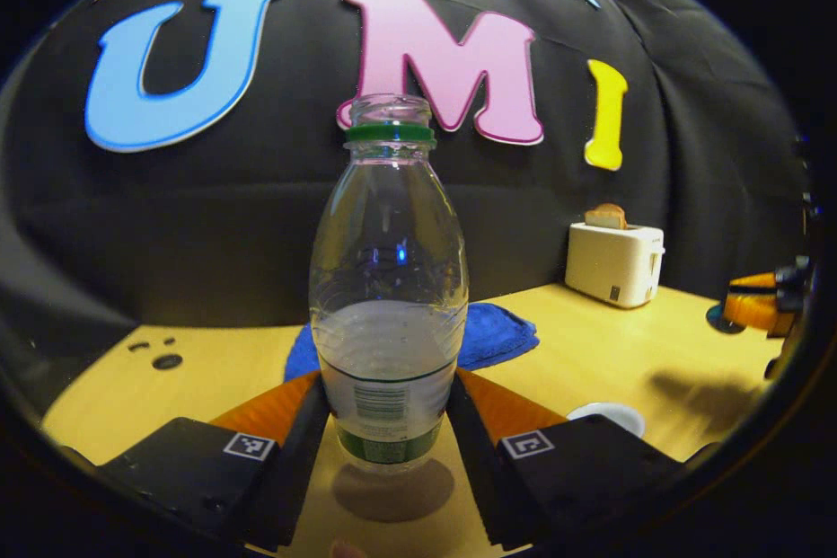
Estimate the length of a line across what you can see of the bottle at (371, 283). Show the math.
Real size ~ 5.5 cm
Edges: (310, 283), (467, 283)
Size in the image = 467 - 310 = 157 px
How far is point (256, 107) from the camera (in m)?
0.30
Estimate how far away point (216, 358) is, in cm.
33.6
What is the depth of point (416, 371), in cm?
8.9
